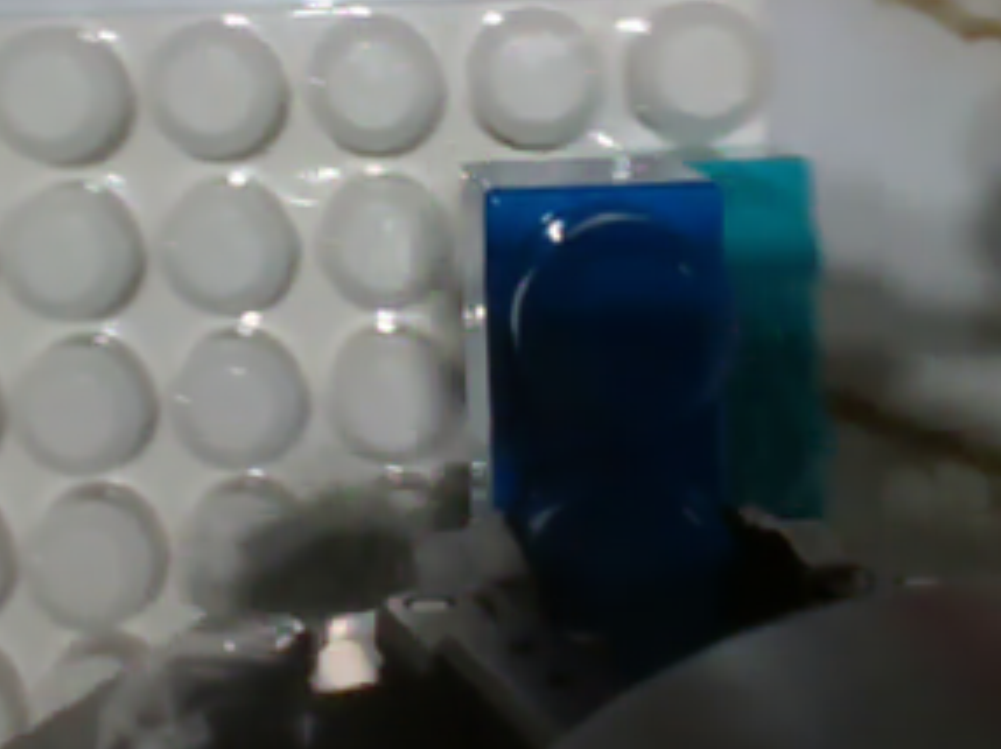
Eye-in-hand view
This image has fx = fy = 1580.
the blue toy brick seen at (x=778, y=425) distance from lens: 28 centimetres
